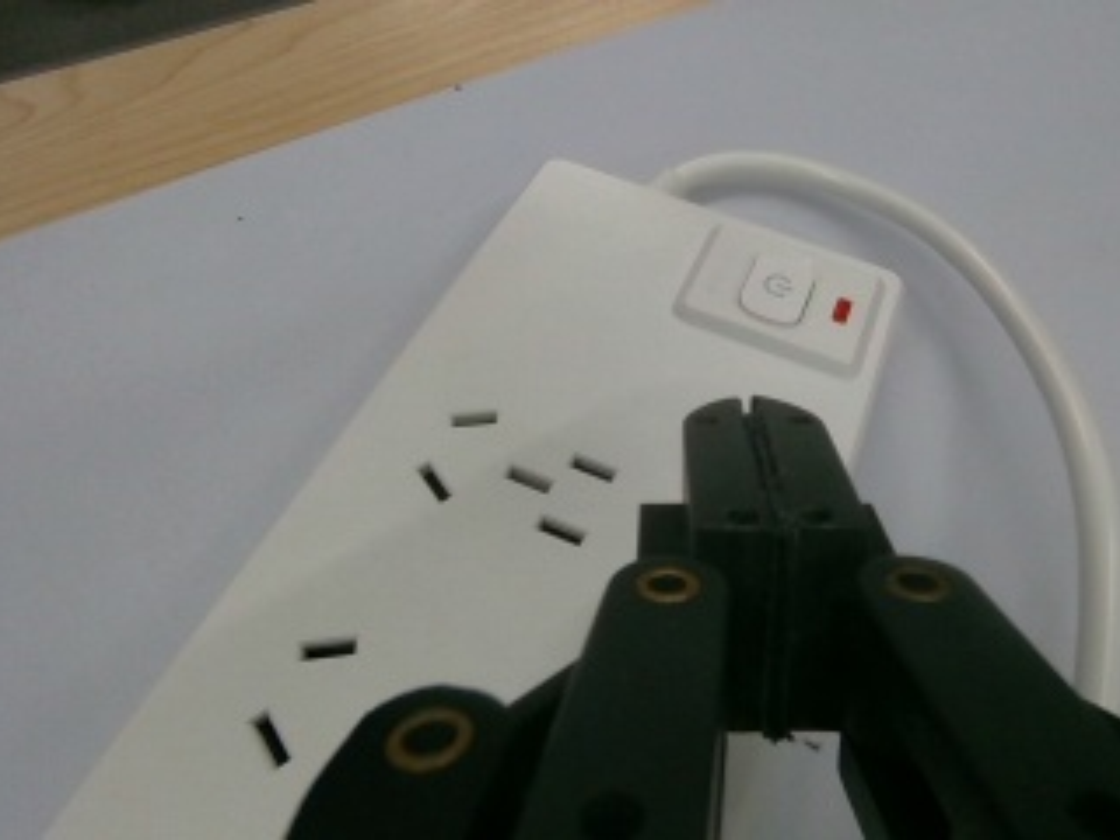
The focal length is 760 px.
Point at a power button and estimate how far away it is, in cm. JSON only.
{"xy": [778, 281], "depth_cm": 15.5}
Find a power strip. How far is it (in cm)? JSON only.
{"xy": [635, 306], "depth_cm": 15.2}
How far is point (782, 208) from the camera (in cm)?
20.6
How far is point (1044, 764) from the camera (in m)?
0.052
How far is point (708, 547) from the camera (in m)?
0.079
